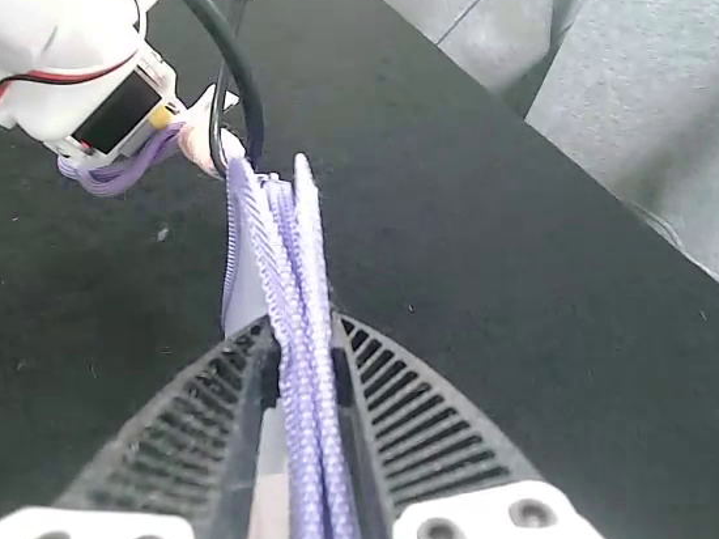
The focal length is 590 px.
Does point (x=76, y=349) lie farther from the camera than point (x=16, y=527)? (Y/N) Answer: Y
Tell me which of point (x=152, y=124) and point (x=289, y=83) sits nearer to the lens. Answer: Point (x=152, y=124)
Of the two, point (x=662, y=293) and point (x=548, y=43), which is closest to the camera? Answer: Point (x=662, y=293)
